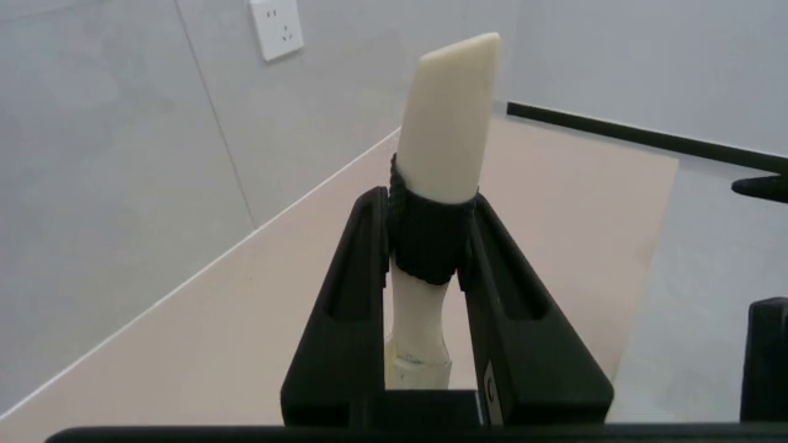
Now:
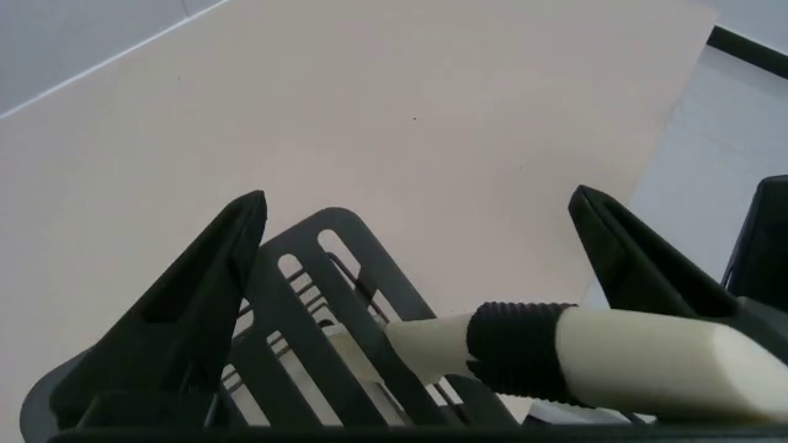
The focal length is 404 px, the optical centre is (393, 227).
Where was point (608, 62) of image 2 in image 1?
[592, 214]
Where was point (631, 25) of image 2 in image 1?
[606, 181]
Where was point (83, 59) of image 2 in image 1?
[189, 275]
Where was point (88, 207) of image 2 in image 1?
[185, 388]
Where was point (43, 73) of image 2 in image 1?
[163, 289]
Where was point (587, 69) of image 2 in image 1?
[575, 223]
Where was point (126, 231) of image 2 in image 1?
[213, 406]
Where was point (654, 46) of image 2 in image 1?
[630, 195]
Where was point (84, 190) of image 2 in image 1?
[183, 374]
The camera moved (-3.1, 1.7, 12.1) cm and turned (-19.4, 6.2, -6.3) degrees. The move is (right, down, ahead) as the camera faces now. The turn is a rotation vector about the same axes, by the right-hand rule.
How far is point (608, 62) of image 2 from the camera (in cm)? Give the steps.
Match in image 1: (592, 214)
Lens distortion: small
Without the rotation = (592, 214) rotated by (19.4, -6.2, 6.3) degrees = (558, 95)
Disparity in x = 558 − 608 = -50 px
Pixels from centre = 558 − 393 = 165 px
Depth = (focal length × move right − pixels from centre × move ahead) ÷ disparity = (404 × (-3.1) − 165 × 12.1) ÷ (-50) = (-1252.4 − 1996.5) ÷ (-50) = -3248.9 ÷ (-50) = 65.0 cm
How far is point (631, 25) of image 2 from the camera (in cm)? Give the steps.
Match in image 1: (606, 181)
Lens distortion: small
Without the rotation = (606, 181) rotated by (19.4, -6.2, 6.3) degrees = (580, 61)
Disparity in x = 580 − 631 = -51 px
Pixels from centre = 580 − 393 = 187 px
Depth = (focal length × move right − pixels from centre × move ahead) ÷ disparity = (404 × (-3.1) − 187 × 12.1) ÷ (-51) = (-1252.4 − 2262.7) ÷ (-51) = -3515.1 ÷ (-51) = 68.9 cm
